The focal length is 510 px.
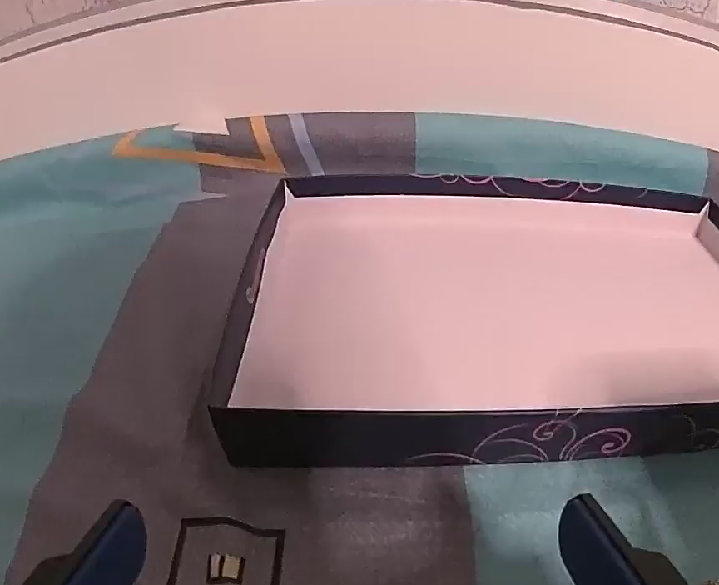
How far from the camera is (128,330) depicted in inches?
9.58

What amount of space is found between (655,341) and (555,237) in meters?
0.100

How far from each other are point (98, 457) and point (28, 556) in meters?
0.051

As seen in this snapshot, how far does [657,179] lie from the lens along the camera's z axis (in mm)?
367

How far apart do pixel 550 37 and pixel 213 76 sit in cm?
25.9

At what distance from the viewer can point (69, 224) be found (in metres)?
0.355

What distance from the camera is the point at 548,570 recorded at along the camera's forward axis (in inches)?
5.51

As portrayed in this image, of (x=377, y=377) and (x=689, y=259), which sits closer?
(x=377, y=377)

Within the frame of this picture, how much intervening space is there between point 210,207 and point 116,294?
0.101 meters

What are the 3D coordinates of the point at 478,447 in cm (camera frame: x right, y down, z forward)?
(4.2, 5.3, 16.8)

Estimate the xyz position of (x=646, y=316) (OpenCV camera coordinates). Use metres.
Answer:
(0.153, 0.009, 0.243)

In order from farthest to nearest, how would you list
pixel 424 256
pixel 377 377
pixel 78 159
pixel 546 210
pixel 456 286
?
pixel 78 159
pixel 546 210
pixel 424 256
pixel 456 286
pixel 377 377

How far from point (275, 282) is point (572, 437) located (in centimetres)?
16.2

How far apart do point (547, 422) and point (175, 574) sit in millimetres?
135

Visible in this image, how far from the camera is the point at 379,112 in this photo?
0.375m

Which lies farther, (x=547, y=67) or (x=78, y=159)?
(x=78, y=159)

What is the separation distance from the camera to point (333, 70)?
364 mm

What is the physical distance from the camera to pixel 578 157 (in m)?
0.367

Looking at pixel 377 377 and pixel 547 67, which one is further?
pixel 547 67

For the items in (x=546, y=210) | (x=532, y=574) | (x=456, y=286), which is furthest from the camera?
(x=546, y=210)

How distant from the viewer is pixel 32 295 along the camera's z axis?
0.908 feet

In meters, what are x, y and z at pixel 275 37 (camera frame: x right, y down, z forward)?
(-0.062, -0.194, 0.350)

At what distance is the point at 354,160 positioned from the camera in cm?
38.1
